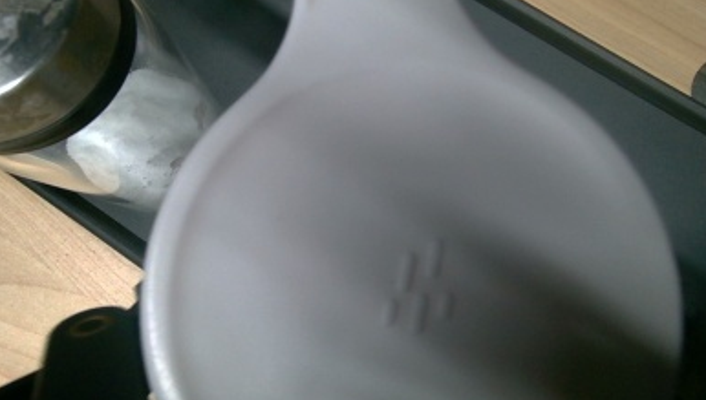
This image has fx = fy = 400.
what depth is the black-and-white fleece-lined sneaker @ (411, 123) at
I can't spot any black-and-white fleece-lined sneaker.
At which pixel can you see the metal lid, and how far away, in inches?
(26, 46), 3.6 inches
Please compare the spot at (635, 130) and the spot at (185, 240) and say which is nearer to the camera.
The spot at (185, 240).
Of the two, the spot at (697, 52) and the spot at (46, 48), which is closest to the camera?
The spot at (46, 48).
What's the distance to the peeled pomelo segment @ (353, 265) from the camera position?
I don't see a peeled pomelo segment.
